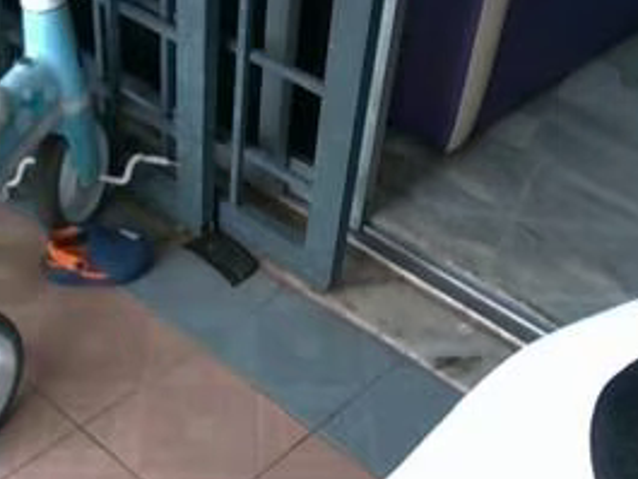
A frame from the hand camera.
Can you measure the surface at (398,30) to the surface at (131,140)? Give it in meters.
Answer:
0.40 m
Does the camera see the surface at (131,140) from a shorter distance than the surface at (148,405)?
Answer:
no
Determine whether the surface at (1,357) or the surface at (463,249) is closer to the camera.
Answer:
the surface at (1,357)
